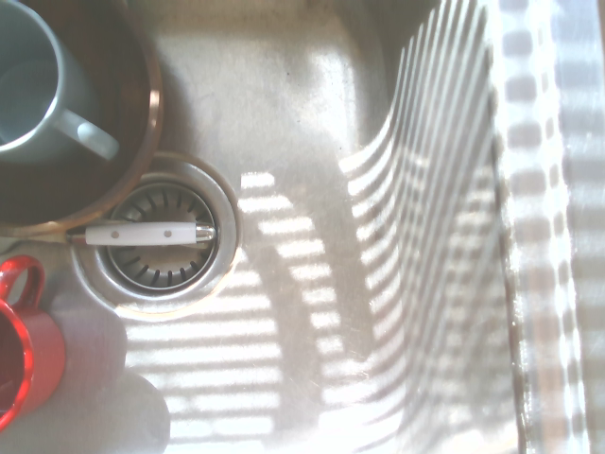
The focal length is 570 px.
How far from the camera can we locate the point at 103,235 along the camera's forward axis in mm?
394

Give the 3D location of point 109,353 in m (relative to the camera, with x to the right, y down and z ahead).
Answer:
(-0.134, 0.090, 0.398)

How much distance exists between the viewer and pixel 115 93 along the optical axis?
390mm

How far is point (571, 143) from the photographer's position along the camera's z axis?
201 millimetres

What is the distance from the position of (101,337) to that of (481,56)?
30.9cm

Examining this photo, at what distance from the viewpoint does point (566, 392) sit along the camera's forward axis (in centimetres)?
19.6

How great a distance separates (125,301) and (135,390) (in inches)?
2.40

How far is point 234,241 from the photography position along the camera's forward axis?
40.1cm

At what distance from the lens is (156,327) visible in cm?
39.8

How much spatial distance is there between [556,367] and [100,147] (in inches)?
10.23

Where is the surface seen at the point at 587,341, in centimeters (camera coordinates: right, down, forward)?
(9.6, 4.1, 19.6)

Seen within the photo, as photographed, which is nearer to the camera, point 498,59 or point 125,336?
point 498,59

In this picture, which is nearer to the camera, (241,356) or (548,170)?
(548,170)

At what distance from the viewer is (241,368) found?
15.55 inches

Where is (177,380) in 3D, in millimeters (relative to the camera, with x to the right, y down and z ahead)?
(-87, 109, 395)

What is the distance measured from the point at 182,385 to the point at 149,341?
0.038 meters

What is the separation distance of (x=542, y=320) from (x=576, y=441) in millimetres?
42

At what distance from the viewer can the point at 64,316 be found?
40.0cm

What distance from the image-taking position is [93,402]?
0.396m

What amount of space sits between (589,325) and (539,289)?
0.81 inches

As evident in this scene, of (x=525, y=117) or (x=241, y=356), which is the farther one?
(x=241, y=356)
